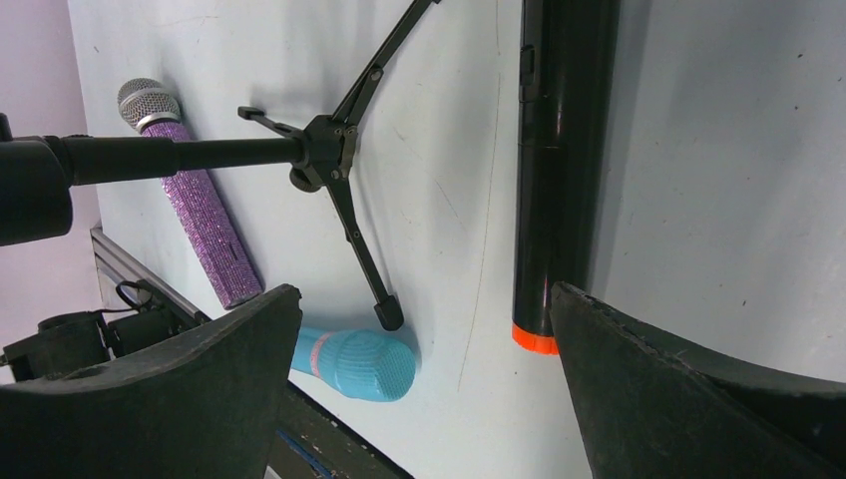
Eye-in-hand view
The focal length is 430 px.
1. Am I to the right of the purple glitter microphone, meaning I should slide left? Write 1 for yes and 0 for no.
1
2. Advance the TCP 13 cm along its approach direction: would it remain short of the purple glitter microphone? Write 1 for yes and 0 for no.
1
